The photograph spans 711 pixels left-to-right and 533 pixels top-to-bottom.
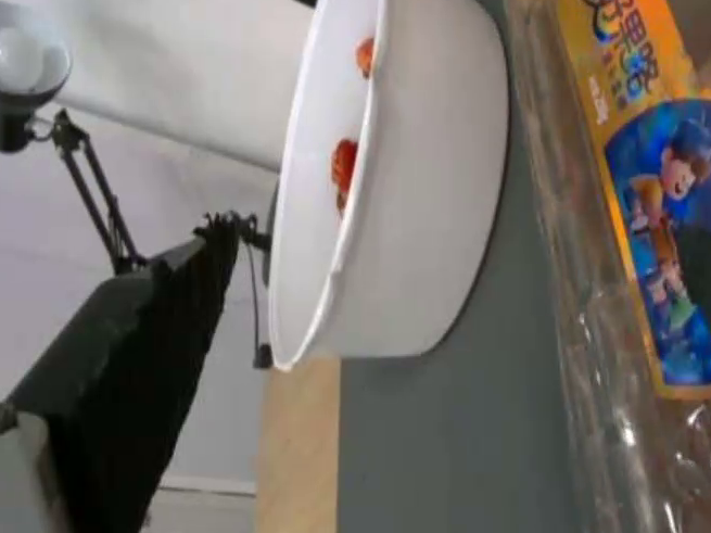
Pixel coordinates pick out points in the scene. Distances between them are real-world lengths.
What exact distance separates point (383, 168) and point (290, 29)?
635 millimetres

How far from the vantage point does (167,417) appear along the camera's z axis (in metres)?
0.10

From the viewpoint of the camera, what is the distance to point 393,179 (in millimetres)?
256

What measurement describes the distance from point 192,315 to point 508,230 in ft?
0.71

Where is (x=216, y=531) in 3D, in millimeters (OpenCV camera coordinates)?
(-257, 372, 1048)

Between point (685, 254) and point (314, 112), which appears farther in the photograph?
point (314, 112)

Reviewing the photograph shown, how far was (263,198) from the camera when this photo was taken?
1.07m

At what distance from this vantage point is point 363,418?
0.46 meters

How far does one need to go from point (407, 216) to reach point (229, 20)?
0.66 meters

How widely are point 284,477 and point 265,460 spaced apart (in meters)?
0.12

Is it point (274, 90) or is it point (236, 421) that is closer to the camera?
point (274, 90)

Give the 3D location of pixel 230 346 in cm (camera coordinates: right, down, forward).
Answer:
(-26.9, 13.0, 121.0)

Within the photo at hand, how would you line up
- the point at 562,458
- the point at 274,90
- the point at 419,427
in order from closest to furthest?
the point at 562,458, the point at 419,427, the point at 274,90

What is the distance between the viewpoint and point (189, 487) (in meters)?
1.06

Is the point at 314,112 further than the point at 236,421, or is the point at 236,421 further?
the point at 236,421

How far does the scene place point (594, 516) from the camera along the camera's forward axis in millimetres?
209

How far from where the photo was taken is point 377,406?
0.44 m

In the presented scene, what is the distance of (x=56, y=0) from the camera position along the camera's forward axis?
82.6 centimetres

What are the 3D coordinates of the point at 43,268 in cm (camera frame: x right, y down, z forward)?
(-56.6, 0.1, 104.0)

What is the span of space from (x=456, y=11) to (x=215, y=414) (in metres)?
0.98

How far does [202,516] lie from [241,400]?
0.19m

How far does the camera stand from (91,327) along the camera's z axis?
0.297ft

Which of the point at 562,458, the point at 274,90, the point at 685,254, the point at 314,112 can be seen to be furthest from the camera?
the point at 274,90
